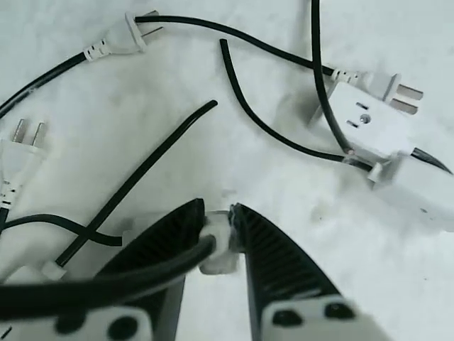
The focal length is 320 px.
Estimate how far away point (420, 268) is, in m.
0.177
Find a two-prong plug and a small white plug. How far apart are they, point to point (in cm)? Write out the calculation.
Two-prong plug: pixel (21, 158), depth ≈ 19.0 cm
Small white plug: pixel (123, 39), depth ≈ 19.5 cm
Difference across the image ≈ 9.3 cm
Depth difference = 19.5 - 19.0 = 0.5 cm
Distance = √(difference across the image² + depth difference²) = √(9.3² + 0.5²) = 9.3 cm
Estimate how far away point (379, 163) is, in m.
0.173
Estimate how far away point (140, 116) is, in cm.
19.6
